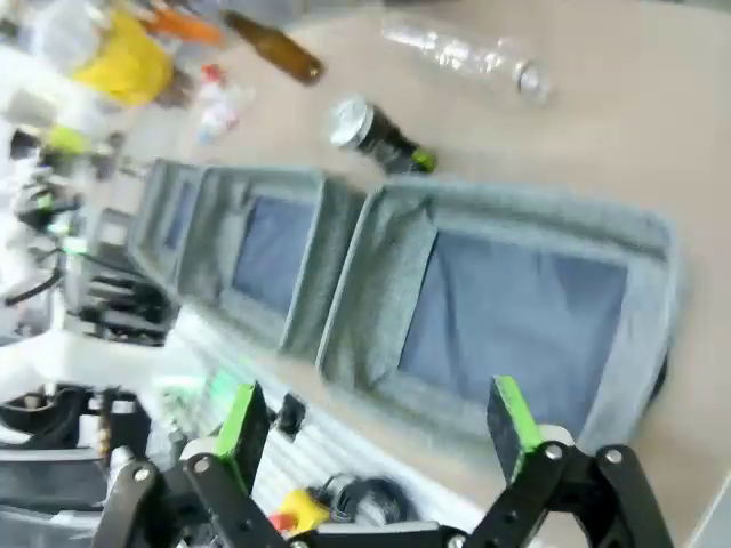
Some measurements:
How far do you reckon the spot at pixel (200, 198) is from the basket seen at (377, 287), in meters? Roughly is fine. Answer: The spot at pixel (200, 198) and the basket seen at (377, 287) sit about 0.35 metres from each other.
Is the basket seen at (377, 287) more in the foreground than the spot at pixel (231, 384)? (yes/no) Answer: Yes.
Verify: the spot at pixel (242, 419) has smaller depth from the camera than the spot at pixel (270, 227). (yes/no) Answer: Yes.
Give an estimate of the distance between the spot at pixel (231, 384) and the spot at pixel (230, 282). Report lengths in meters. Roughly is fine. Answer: A string stretched from the spot at pixel (231, 384) to the spot at pixel (230, 282) would measure 0.31 metres.
